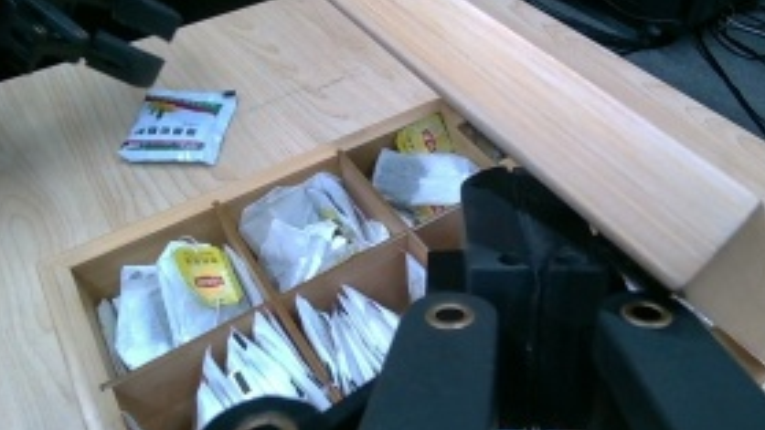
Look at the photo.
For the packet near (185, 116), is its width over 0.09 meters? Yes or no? No
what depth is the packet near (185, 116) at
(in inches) 17.4 inches
